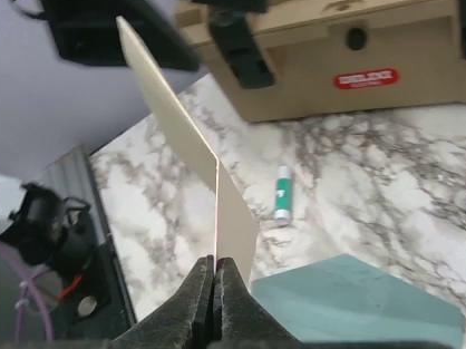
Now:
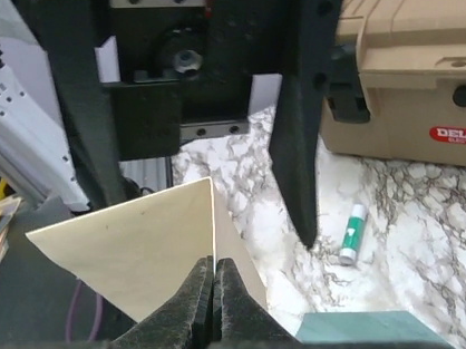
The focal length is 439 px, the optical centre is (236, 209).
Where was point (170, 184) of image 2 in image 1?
[95, 189]
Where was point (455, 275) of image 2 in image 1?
[384, 211]
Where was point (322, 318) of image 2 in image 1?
[270, 281]
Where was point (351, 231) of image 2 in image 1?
[281, 192]
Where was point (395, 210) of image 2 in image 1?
[318, 164]
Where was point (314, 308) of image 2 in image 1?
[261, 274]
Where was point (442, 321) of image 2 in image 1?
[380, 256]
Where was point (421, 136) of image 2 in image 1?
[327, 88]
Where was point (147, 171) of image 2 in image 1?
[69, 180]
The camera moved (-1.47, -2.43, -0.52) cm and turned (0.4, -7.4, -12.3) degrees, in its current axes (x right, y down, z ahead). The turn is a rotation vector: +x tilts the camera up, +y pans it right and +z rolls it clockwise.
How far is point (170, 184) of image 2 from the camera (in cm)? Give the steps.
In image 1: (95, 189)
Lens distortion: small
With the camera's turn undone = (95, 189) rotated by (-0.4, 7.4, 12.3) degrees = (162, 170)
Shift in y = 170 - 184 = -14 px
Pixels from centre = 170 - 209 = -39 px
Depth = (focal length * move down - pixels from centre * move ahead) / shift = (439 * (-2.43) - (-39) * (-0.52)) / (-14) = (-1066.77 - 20.28) / (-14) = -1087.05 / (-14) = 77.6 cm
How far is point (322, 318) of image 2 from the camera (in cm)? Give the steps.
In image 1: (270, 281)
Lens distortion: small
With the camera's turn undone = (270, 281) rotated by (-0.4, 7.4, 12.3) degrees = (311, 297)
Shift in y = 297 - 318 = -21 px
Pixels from centre = 297 - 209 = 88 px
Depth = (focal length * move down - pixels from centre * move ahead) / shift = (439 * (-2.43) - 88 * (-0.52)) / (-21) = (-1066.77 - (-45.76)) / (-21) = -1021.01 / (-21) = 48.6 cm
